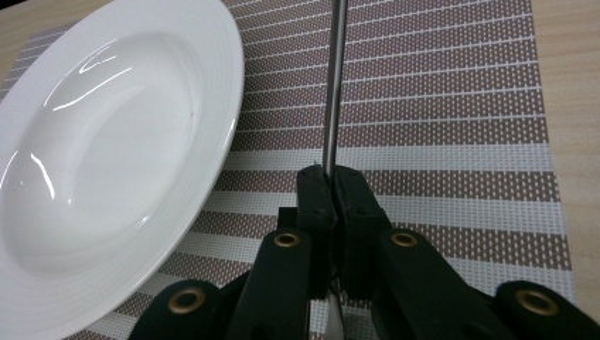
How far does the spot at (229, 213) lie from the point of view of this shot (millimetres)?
approximately 155 millimetres
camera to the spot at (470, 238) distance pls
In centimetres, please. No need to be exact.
approximately 11 centimetres
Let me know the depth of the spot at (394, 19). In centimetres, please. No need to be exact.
approximately 16 centimetres
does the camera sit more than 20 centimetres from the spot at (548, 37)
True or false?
false
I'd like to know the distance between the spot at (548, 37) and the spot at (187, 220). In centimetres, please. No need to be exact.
approximately 17 centimetres
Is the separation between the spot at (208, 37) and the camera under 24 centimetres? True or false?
true
